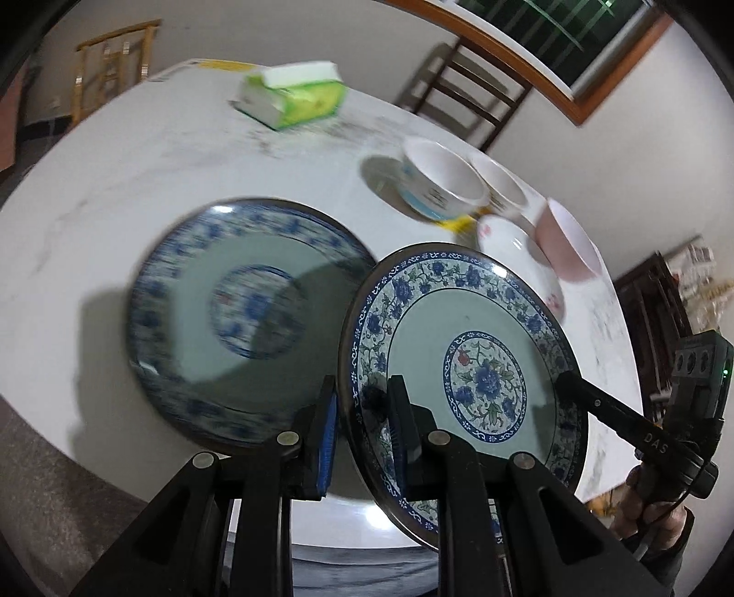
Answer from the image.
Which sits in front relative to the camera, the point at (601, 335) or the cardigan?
no cardigan in view
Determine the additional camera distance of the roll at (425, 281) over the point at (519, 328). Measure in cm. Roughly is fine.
can't see any roll
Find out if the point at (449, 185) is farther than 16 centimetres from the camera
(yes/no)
yes
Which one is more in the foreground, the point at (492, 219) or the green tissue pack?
green tissue pack
